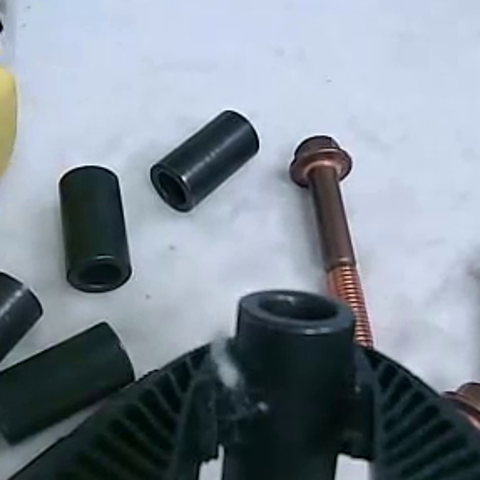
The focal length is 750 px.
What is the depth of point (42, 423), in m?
0.182
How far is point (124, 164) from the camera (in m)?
0.243
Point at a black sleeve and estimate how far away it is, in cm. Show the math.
Pixel: (290, 425)
Edges: (220, 412), (352, 417)
Apparent size = √((352 − 220)² + (417 − 412)²) = 132 px
Physical size ≈ 2.2 cm
Distance from the camera = focal length × physical size / apparent size = 750 × 2.2 / 132 = 12.5 cm
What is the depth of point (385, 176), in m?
0.257
